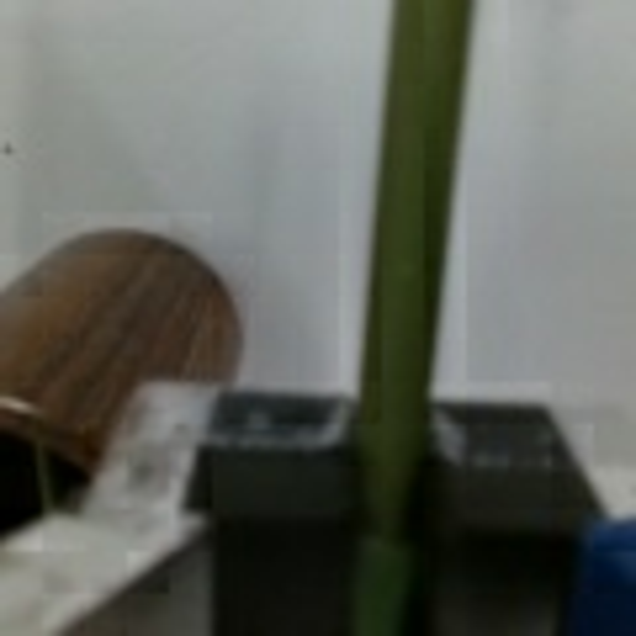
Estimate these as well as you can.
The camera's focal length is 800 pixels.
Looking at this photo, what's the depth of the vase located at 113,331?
8.4 in
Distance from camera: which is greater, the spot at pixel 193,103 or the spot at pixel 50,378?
The spot at pixel 193,103
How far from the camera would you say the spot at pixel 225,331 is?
10.9 in
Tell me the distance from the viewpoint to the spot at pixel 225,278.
12.4 in
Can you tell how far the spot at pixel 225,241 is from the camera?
12.1 in
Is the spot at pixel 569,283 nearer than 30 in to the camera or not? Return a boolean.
True
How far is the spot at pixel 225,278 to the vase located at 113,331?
4.1 in
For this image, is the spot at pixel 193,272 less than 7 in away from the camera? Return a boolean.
False
